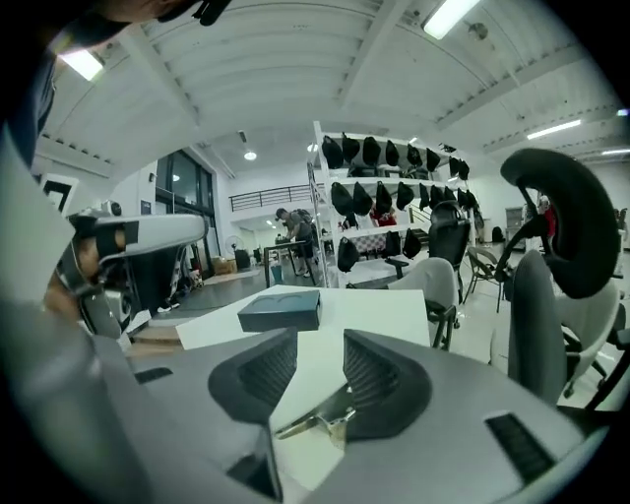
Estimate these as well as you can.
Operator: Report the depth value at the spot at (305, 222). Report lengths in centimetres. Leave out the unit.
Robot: 278
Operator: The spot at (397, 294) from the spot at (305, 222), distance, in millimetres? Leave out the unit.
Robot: 2445
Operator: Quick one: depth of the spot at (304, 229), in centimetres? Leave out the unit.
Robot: 277
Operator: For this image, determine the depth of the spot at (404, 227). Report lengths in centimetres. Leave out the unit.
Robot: 118
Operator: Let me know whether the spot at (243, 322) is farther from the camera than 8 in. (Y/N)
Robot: Y.
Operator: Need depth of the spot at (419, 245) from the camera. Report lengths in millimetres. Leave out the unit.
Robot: 1121
